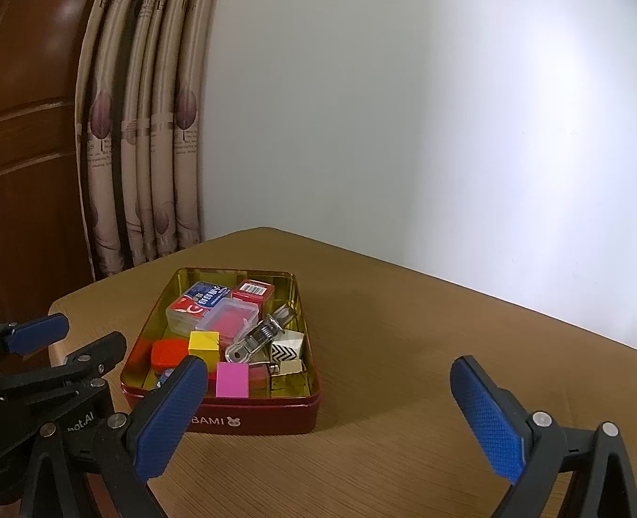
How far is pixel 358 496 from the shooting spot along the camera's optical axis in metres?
0.168

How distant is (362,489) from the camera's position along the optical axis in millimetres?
174

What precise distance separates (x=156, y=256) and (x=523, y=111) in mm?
1070

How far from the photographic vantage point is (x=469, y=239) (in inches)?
20.37

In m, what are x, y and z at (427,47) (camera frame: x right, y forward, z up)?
(0.214, 0.448, 0.437)

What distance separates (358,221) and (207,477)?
0.568 metres

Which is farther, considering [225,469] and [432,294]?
[432,294]

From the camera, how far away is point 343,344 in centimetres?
36.6

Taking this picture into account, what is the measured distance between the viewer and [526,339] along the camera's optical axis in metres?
0.372

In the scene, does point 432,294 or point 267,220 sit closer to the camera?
point 432,294

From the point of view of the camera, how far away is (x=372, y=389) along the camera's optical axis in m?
0.289

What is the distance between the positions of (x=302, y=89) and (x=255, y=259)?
432 millimetres

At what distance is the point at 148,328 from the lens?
0.969 ft

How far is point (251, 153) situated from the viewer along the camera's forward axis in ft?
2.534

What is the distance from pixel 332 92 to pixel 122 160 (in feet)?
2.100

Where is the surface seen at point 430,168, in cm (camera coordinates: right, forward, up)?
(21.9, 52.7, 18.2)

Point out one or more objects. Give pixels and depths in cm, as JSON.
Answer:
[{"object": "brown table", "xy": [424, 377], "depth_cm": 30.8}]
